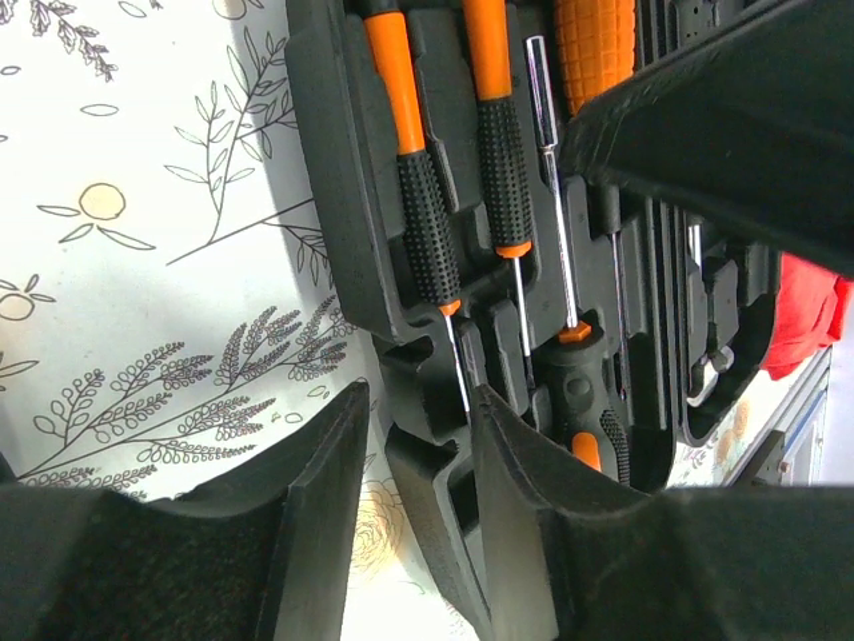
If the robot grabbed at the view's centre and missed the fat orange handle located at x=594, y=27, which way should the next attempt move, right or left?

right

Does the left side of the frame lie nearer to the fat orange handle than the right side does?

no

